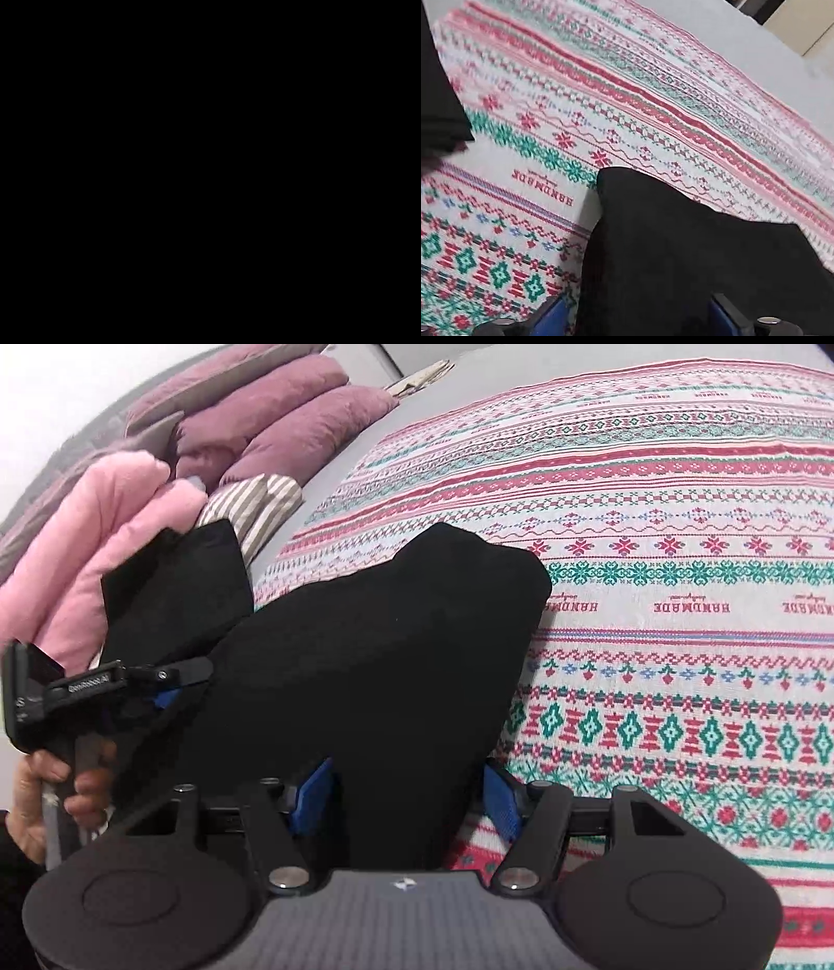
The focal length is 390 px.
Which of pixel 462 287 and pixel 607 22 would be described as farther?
pixel 607 22

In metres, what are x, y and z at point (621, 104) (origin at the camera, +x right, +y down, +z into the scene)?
(-0.005, -0.055, 0.337)

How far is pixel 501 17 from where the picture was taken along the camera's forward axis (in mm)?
327

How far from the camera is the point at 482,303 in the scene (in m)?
0.15

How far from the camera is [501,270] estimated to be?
0.558ft

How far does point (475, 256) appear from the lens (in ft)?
0.55

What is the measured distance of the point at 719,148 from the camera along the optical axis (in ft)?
1.27

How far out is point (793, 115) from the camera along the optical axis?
697 millimetres

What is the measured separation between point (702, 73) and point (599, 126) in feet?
0.92

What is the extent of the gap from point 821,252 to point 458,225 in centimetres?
36.2

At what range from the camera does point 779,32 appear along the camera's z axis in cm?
233.0

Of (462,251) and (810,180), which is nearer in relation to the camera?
(462,251)

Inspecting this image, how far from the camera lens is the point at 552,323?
12.0 centimetres

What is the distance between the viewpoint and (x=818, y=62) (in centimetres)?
266.0

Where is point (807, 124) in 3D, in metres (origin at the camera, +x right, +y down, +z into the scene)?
(0.360, -0.094, 0.728)

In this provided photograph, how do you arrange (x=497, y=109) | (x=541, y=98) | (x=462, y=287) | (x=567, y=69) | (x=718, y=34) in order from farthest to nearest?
(x=718, y=34) → (x=567, y=69) → (x=541, y=98) → (x=497, y=109) → (x=462, y=287)

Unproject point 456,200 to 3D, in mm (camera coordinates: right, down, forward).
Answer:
(-84, 14, 180)

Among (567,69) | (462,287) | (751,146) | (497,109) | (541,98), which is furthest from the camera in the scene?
(751,146)

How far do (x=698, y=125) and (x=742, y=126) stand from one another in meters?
0.10

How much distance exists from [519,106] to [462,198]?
94 mm

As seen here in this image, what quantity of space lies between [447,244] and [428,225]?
0.01 m

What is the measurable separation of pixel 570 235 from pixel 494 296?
0.06m

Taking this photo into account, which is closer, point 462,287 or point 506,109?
point 462,287
